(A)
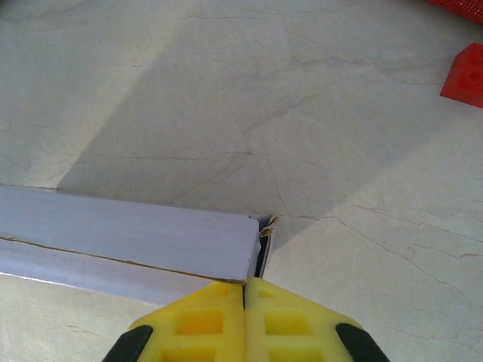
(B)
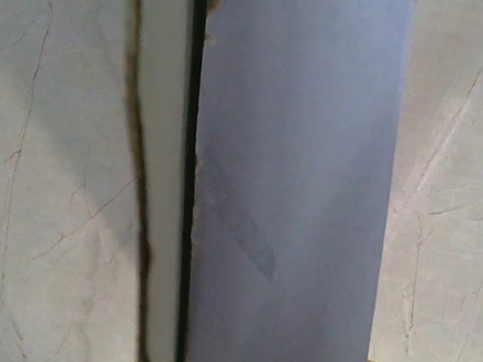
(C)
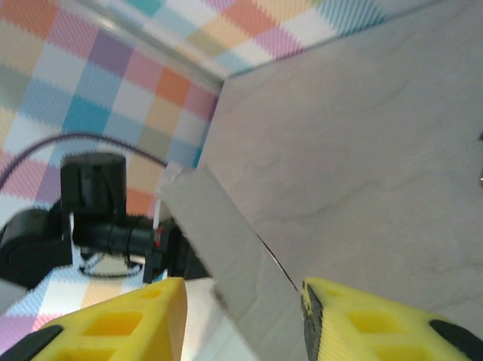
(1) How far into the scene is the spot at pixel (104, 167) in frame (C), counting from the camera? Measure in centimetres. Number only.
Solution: 32.3
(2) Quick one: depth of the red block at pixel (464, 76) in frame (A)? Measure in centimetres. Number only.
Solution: 19.7
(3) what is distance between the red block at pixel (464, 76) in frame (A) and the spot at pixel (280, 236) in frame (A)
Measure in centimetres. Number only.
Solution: 16.8
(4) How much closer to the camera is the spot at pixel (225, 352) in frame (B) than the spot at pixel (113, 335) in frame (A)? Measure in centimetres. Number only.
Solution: 18.8
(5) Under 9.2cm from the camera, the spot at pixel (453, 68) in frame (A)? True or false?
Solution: False
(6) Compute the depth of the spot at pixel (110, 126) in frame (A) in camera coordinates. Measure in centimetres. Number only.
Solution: 26.0
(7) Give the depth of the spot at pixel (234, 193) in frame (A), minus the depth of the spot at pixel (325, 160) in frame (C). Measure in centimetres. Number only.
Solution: -24.4
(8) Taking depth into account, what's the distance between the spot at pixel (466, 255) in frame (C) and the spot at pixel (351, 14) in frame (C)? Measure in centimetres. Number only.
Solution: 40.4
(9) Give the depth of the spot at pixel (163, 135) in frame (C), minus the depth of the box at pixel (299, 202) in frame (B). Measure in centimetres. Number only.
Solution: 76.4
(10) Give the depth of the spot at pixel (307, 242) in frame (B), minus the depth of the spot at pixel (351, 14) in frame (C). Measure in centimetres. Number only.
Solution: -42.4
